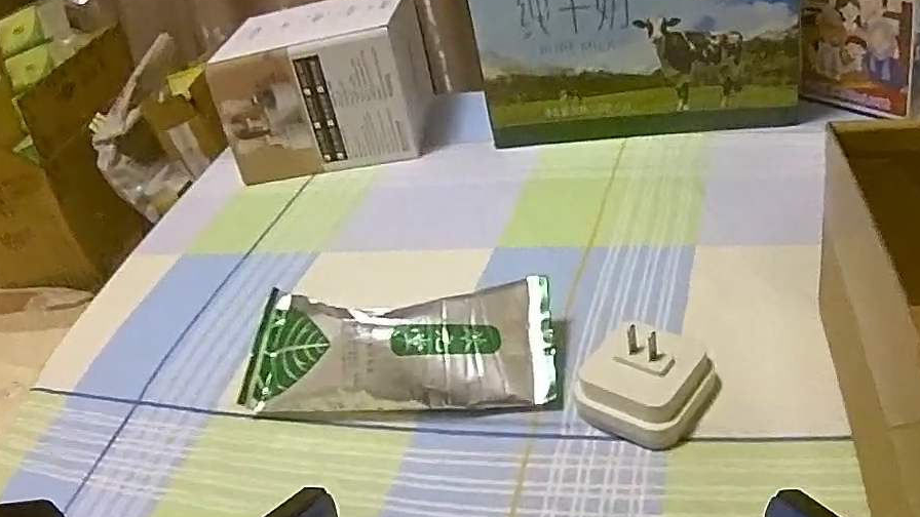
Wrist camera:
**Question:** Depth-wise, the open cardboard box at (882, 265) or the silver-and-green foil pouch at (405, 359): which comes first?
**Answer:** The open cardboard box, by the look of it.

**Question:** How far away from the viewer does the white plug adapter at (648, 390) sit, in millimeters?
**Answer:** Somewhere near 394 mm.

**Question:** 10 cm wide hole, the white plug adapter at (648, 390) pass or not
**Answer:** Yes.

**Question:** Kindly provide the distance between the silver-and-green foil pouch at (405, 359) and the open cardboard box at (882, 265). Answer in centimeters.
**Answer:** Roughly 26.1 cm.

